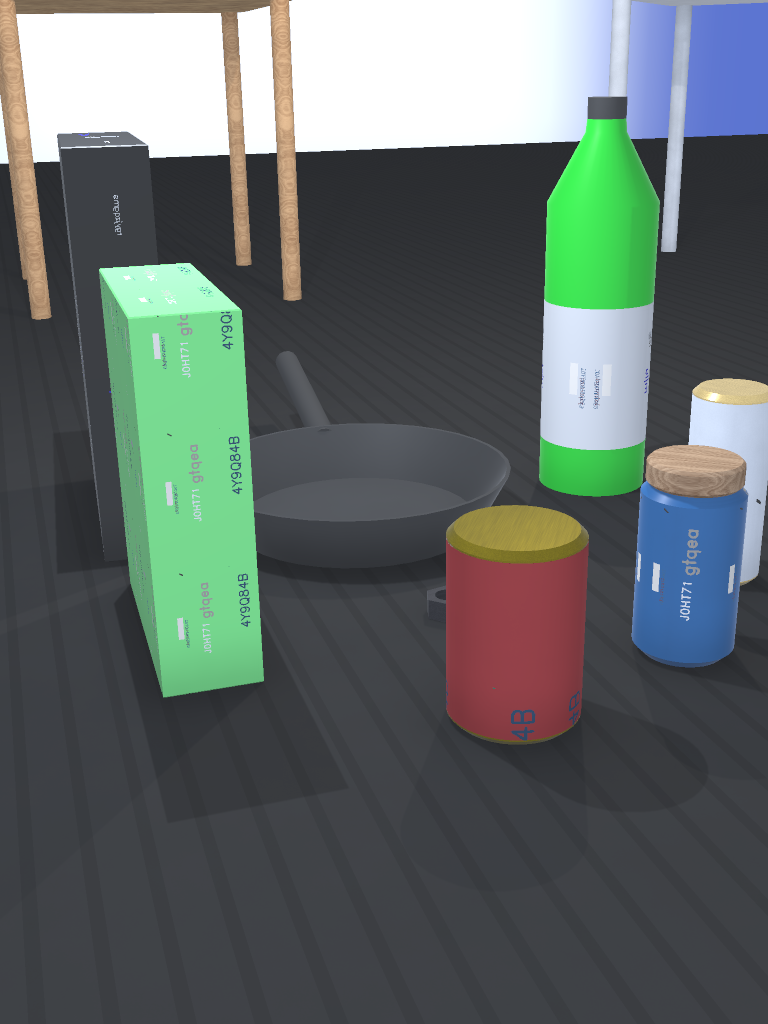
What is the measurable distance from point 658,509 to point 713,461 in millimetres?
42

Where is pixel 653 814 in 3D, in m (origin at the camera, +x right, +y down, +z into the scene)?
(0.128, 0.144, 0.565)

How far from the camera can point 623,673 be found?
697mm

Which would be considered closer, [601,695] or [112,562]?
[601,695]

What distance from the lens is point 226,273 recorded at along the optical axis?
2104 millimetres

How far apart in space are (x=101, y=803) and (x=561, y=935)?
0.765 ft

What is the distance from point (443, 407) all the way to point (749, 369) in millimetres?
388

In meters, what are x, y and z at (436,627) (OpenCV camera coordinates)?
(0.033, 0.074, 0.758)

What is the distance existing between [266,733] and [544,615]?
0.541 feet

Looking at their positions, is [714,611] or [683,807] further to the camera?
[714,611]

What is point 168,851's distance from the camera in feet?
1.79

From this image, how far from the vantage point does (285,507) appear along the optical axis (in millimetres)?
960

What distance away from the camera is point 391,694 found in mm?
678

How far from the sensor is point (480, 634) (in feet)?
1.99

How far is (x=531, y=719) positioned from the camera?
0.62m

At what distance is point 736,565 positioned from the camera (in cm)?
68.3

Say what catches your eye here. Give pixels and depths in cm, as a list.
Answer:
- can (515, 622): 59.6 cm
- bottle (598, 312): 93.0 cm

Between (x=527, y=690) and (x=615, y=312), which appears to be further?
(x=615, y=312)
